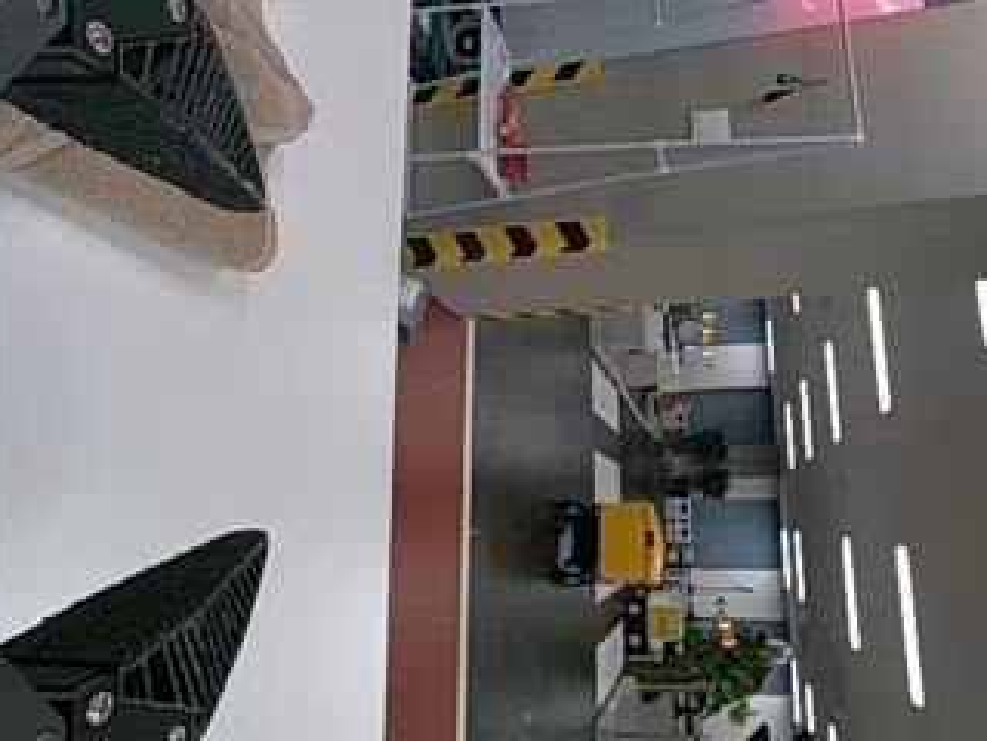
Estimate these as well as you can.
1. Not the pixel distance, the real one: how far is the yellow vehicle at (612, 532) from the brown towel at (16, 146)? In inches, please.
182.0 in
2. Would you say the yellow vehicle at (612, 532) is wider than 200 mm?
yes
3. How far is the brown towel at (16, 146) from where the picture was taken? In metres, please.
0.296 m
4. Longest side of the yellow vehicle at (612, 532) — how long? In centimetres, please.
75.4 cm
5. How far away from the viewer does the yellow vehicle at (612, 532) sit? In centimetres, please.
467.2 cm
